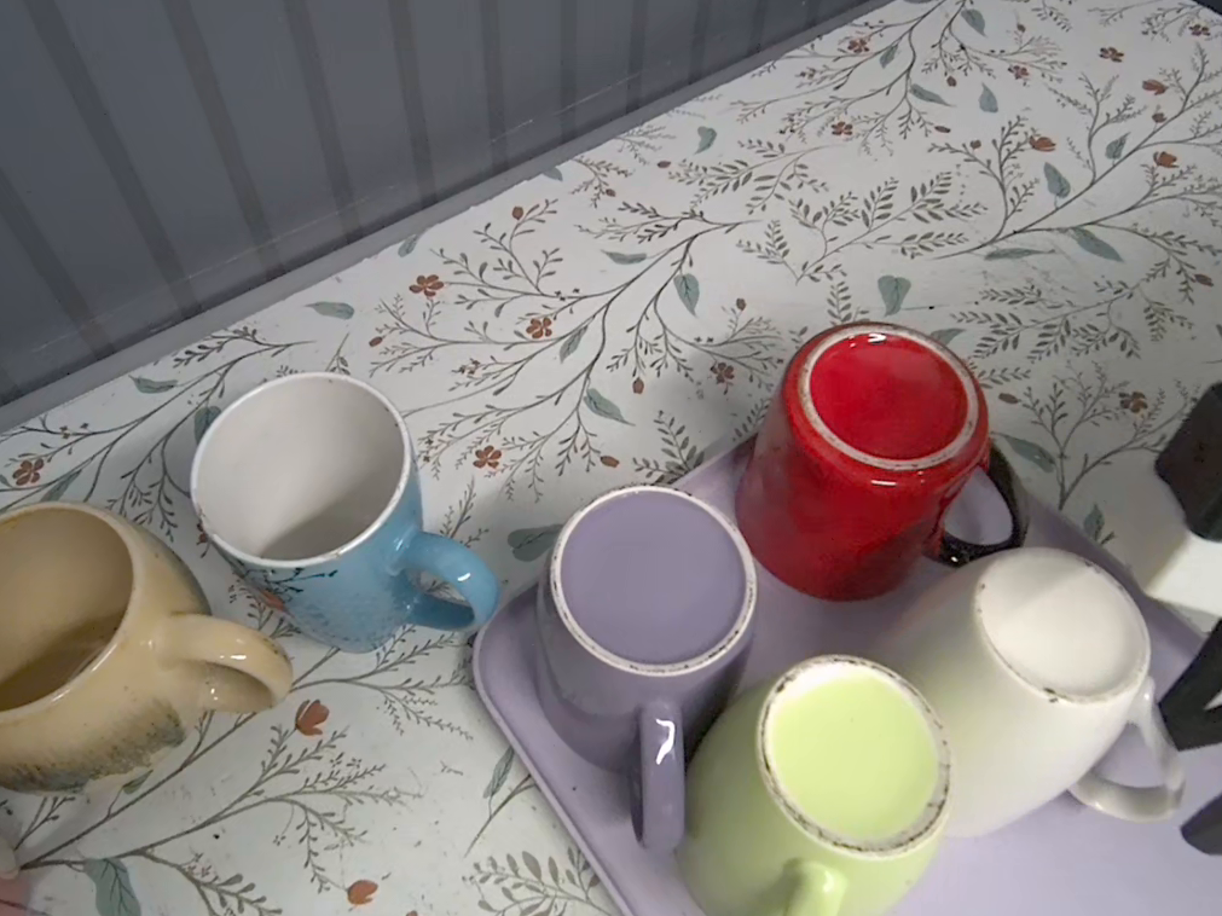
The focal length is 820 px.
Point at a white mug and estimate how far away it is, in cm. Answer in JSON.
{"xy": [1021, 642], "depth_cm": 25.7}
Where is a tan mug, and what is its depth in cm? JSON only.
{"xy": [63, 647], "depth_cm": 36.7}
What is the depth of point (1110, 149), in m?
0.526
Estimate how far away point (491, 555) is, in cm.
40.0
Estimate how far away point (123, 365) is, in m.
0.483
